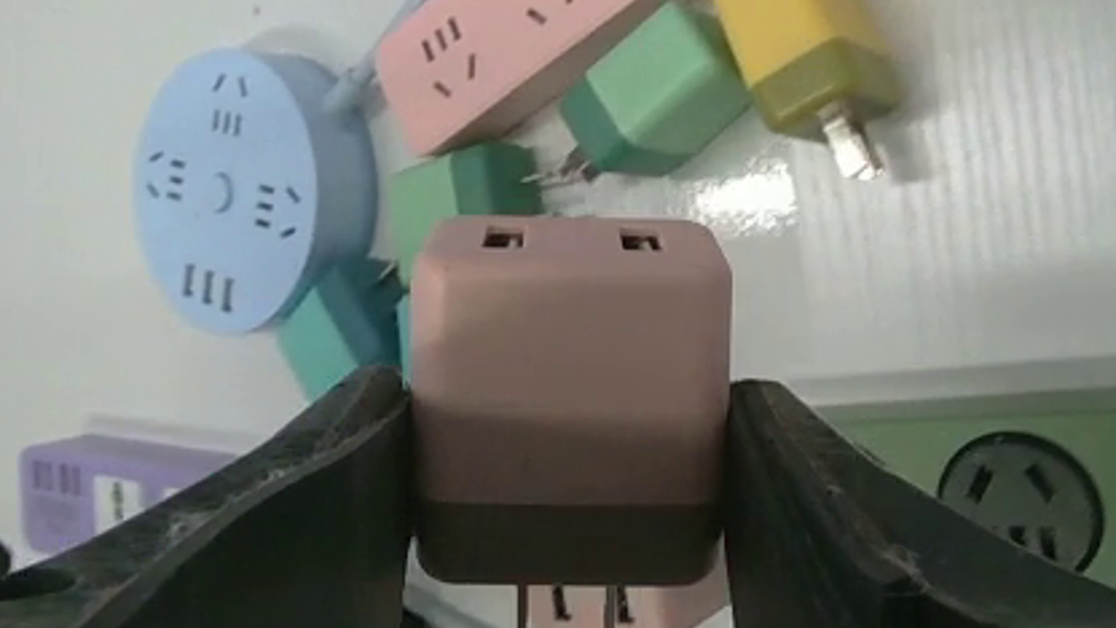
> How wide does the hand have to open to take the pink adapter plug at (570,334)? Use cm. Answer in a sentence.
I'd estimate 3.9 centimetres.
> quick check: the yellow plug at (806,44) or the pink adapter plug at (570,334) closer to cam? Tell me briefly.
Closer: the pink adapter plug
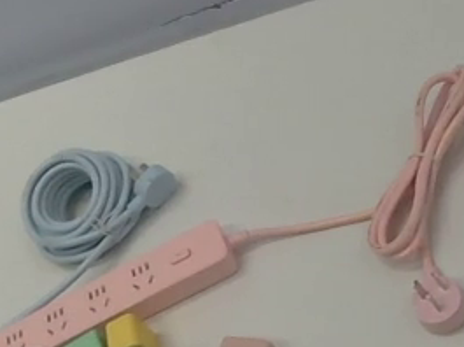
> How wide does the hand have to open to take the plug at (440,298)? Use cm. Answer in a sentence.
I'd estimate 4.1 centimetres.
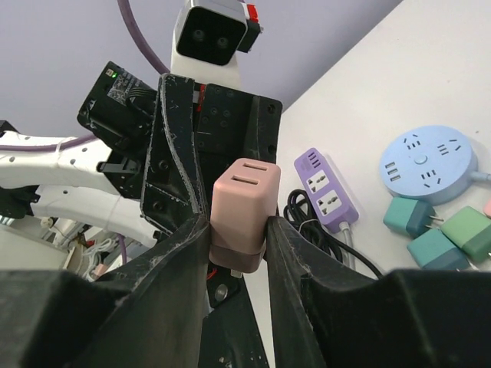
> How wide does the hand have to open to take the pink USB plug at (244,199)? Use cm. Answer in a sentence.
I'd estimate 2.6 centimetres.
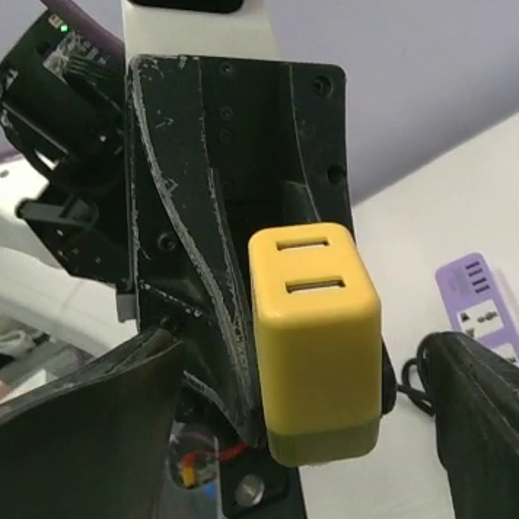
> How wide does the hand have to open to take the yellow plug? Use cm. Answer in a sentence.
I'd estimate 2.5 centimetres.
